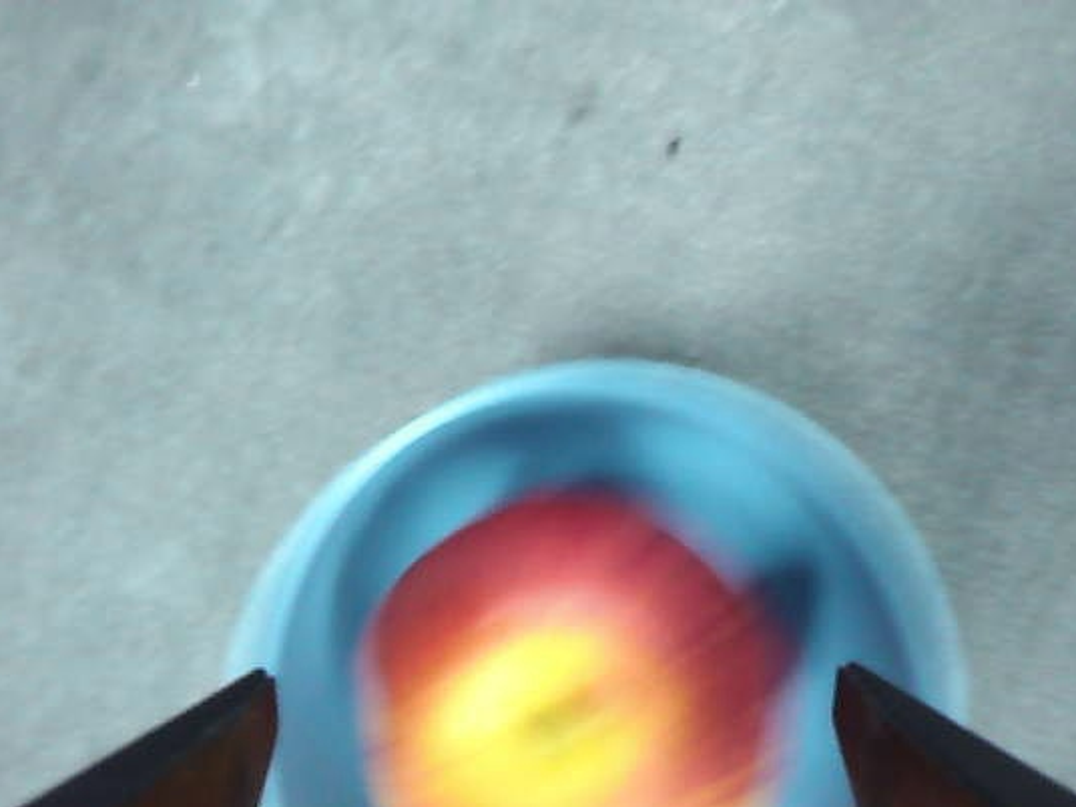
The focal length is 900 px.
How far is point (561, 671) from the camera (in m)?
0.15
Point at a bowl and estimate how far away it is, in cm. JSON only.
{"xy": [751, 482], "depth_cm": 18.0}
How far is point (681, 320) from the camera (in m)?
0.22
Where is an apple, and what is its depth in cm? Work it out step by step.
Pixel: (569, 681)
Edges: (362, 709), (773, 709)
Size in the image = 773 - 362 = 411 px
Actual size ≈ 7.2 cm
Depth = focal length · actual size / size in the image = 900 · 7.2 / 411 = 15.8 cm
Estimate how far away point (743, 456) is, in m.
0.18
